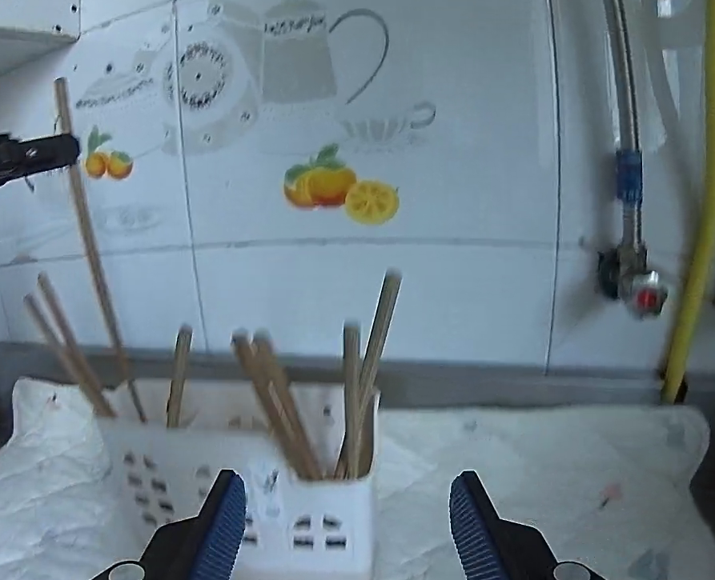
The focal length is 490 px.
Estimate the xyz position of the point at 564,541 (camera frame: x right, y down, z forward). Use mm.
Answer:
(174, 201, 342)

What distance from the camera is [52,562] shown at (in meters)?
0.319

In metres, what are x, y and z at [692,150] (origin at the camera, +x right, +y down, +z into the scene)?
(0.280, -0.128, 0.336)

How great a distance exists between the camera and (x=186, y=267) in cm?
46.8

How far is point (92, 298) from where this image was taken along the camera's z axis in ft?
1.657

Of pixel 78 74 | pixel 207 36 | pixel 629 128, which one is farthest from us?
pixel 78 74

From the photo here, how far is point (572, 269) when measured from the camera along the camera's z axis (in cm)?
39.0

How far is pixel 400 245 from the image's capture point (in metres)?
0.418

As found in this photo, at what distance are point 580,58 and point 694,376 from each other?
0.968 feet

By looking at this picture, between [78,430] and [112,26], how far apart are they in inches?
18.11

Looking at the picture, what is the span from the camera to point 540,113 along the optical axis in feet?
1.189

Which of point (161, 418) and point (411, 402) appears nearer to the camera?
point (161, 418)

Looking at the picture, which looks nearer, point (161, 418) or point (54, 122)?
point (161, 418)

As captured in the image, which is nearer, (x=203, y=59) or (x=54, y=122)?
(x=203, y=59)

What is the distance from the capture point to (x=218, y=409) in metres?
0.345

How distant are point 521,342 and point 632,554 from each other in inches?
8.28

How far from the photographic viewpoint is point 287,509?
11.46 inches

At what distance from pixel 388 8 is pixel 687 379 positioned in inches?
16.20

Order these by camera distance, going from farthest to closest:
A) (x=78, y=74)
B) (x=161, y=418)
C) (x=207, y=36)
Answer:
(x=78, y=74) → (x=207, y=36) → (x=161, y=418)

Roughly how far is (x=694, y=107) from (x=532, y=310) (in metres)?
0.238

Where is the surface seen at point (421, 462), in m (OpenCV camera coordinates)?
(0.059, 0.155, 0.426)

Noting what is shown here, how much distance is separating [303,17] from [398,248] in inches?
8.73

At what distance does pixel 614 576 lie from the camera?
0.294m
